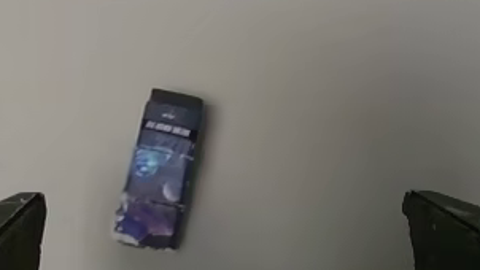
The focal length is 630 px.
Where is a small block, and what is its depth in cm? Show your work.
Position in the image: (156, 165)
Opposite edges: (143, 246), (184, 94)
Apparent size = √((184 - 143)² + (246 - 94)²) = 157 px
True size ≈ 4.2 cm
Depth = focal length × true size / apparent size = 630 × 4.2 / 157 = 16.9 cm
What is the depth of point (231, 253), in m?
0.175
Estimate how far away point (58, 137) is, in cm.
18.0
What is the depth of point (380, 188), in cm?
17.6
